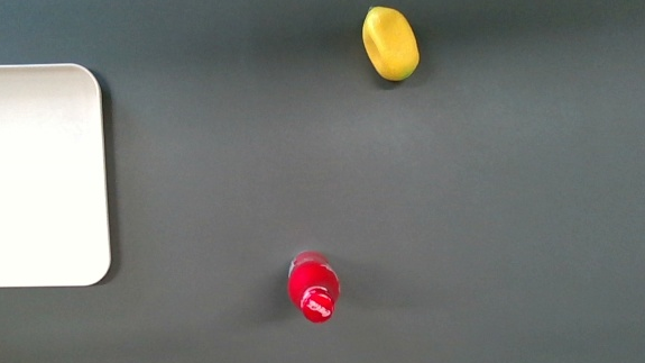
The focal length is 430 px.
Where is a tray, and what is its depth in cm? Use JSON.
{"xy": [18, 217], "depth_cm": 53.3}
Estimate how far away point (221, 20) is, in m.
0.514
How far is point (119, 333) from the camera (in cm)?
54.8
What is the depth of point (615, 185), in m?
0.533
